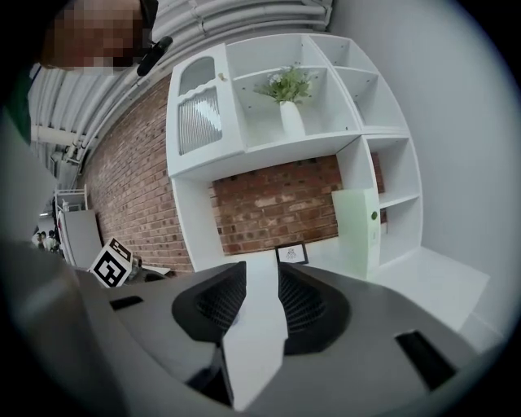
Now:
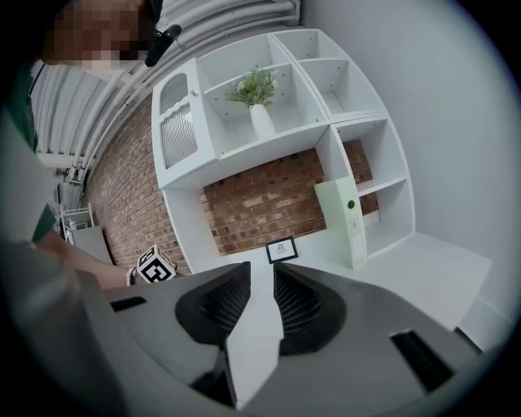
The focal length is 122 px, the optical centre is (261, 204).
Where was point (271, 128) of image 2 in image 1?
[301, 128]
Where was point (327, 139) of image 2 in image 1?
[354, 149]
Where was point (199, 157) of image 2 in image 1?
[221, 147]
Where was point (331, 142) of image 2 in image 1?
[359, 153]
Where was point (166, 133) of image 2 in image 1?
[184, 116]
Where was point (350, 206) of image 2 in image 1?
[373, 217]
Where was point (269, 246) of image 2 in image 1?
[278, 250]
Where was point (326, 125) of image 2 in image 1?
[357, 134]
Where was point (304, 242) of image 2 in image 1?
[314, 248]
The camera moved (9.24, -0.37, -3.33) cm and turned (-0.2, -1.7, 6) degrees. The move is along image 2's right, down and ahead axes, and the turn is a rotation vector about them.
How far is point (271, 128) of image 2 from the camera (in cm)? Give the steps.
Same point in image 1: (301, 128)
Lens distortion: too large to triangulate
Depth by eye ≈ 42.5 cm
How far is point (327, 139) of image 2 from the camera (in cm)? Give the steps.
Same point in image 1: (354, 149)
Lens distortion: too large to triangulate
Depth by eye ≈ 40.6 cm
